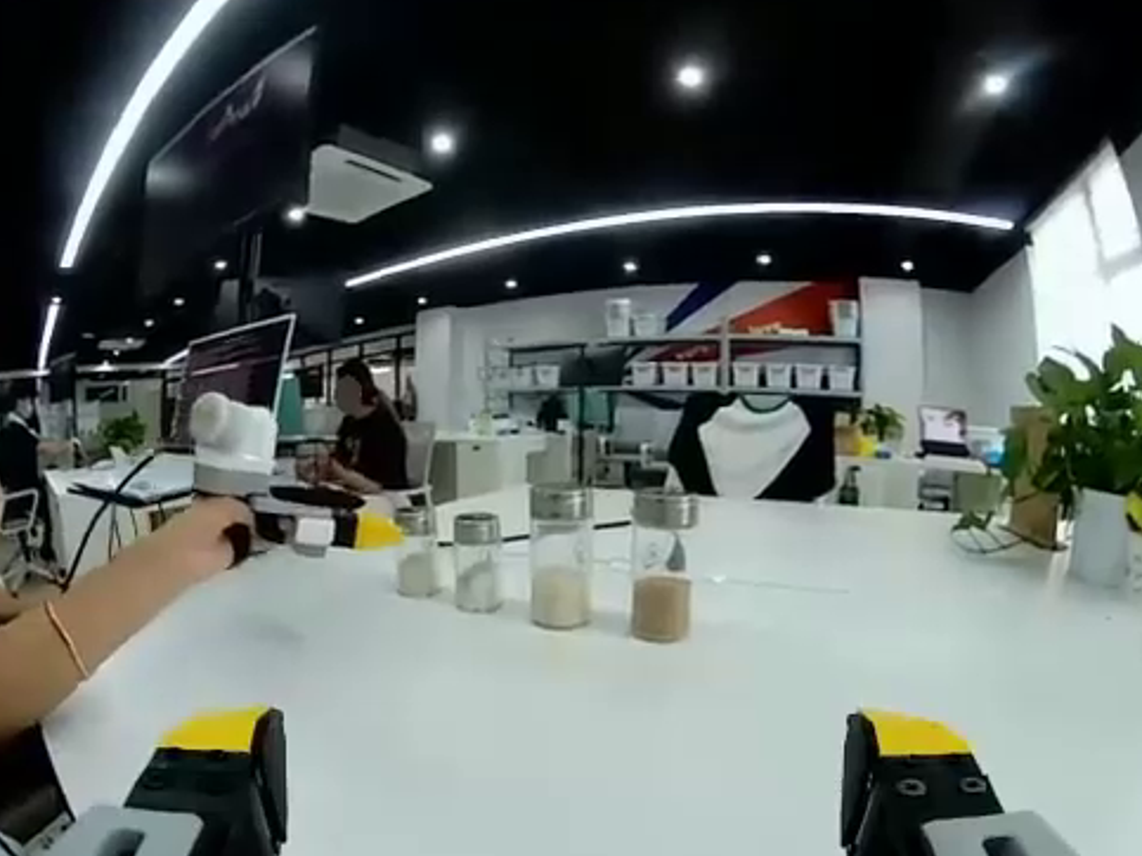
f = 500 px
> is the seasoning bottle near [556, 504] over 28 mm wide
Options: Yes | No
Yes
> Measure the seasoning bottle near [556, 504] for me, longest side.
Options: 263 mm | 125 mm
125 mm
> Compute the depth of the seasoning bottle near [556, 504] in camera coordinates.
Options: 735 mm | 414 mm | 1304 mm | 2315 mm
414 mm
